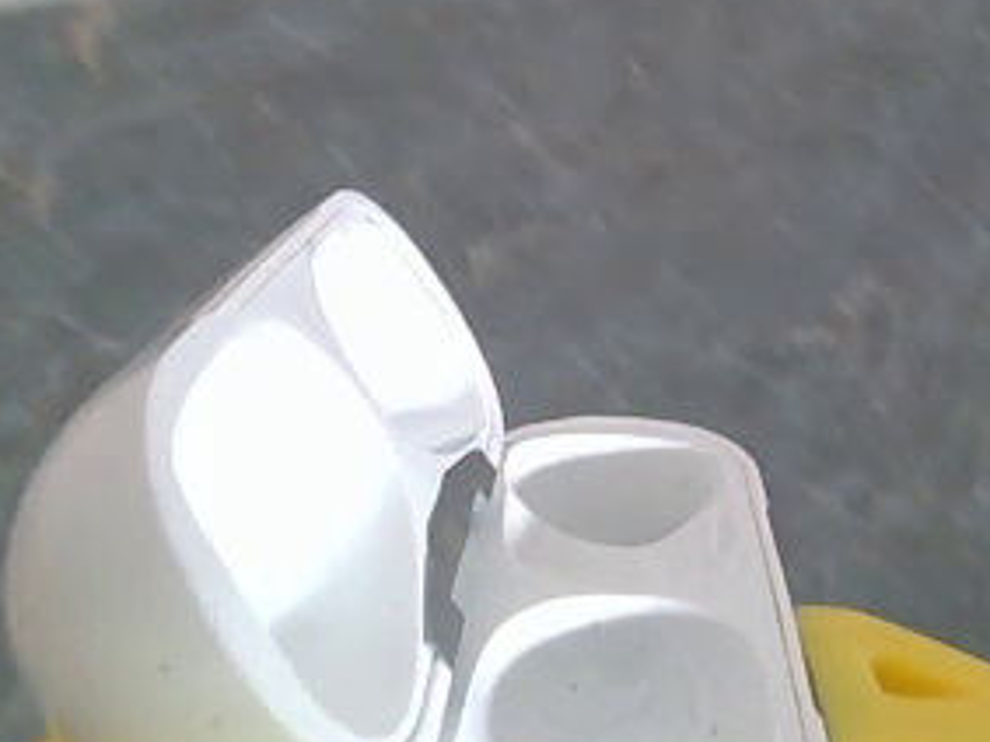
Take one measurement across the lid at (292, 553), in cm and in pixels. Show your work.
Actual size ≈ 2.4 cm
Edges: (133, 368), (439, 723)
Size in the image = √((439 − 133)² + (723 − 368)²) = 469 px
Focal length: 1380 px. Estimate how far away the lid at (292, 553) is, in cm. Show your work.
Depth = focal length × actual size / size in the image = 1380 × 2.4 / 469 = 7.1 cm
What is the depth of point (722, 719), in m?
0.07
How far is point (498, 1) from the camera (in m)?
0.55
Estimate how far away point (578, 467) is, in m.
0.10
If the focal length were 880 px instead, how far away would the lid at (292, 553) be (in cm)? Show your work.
Depth = focal length × actual size / size in the image = 880 × 2.4 / 469 = 4.5 cm
